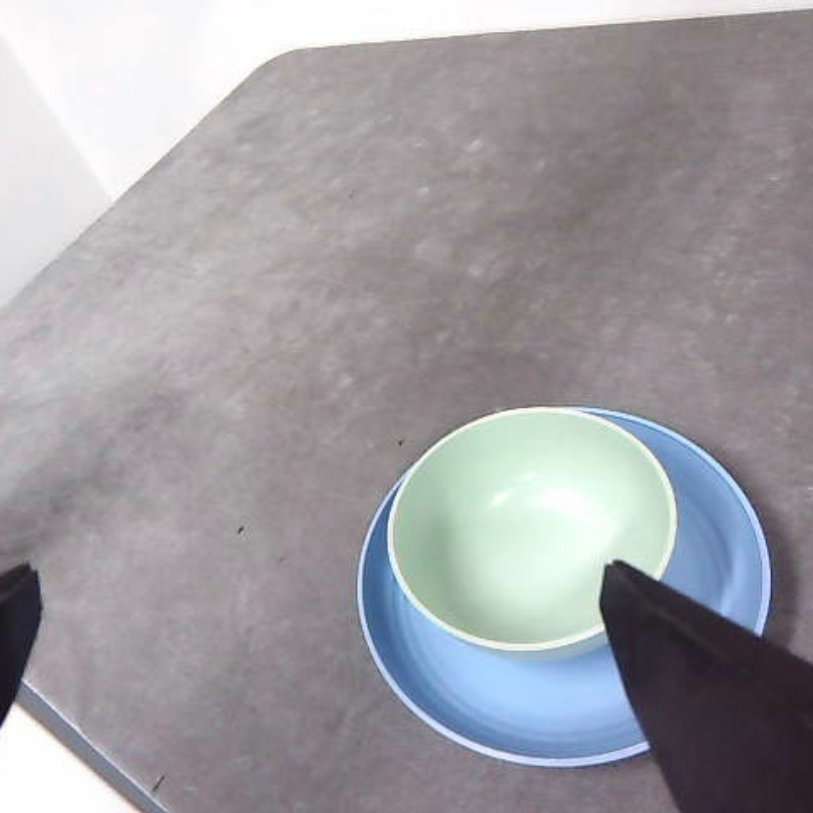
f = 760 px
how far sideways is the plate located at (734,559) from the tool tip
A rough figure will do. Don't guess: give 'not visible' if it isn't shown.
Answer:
20 cm to the right, more or less.
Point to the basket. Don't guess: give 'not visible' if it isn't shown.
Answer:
not visible
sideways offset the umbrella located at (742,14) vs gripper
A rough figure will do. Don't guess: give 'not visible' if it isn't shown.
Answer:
not visible
